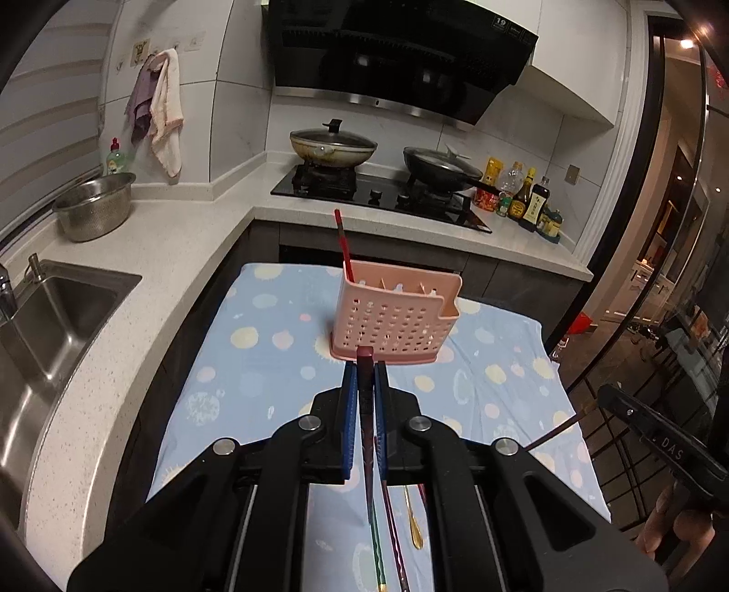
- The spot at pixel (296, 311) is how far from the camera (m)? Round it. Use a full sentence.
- The distance between the lens and the spot at pixel (296, 311) is 0.49 m.
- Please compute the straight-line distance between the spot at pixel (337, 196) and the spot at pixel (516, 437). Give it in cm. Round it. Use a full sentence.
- Measured point to point, the spot at pixel (337, 196) and the spot at pixel (516, 437) are 82 cm apart.
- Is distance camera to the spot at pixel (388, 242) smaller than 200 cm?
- yes
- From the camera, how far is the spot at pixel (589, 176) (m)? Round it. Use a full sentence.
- From the viewpoint of this photo, the spot at pixel (589, 176) is 0.89 m away.
